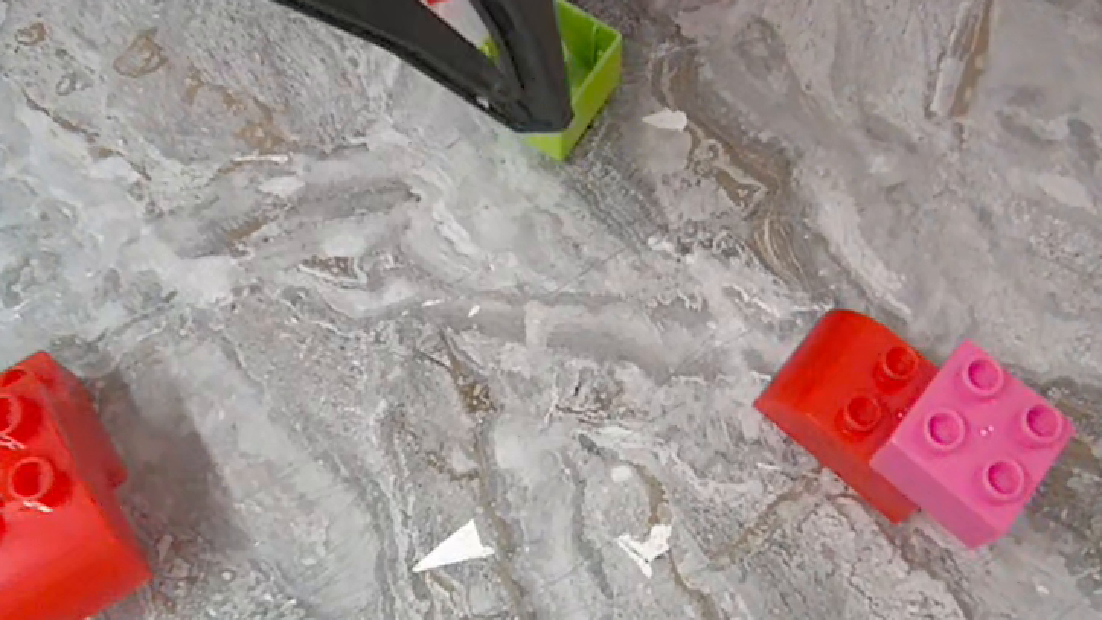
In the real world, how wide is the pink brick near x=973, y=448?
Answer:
0.033 m.
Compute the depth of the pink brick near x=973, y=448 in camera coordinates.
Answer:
0.237 m.
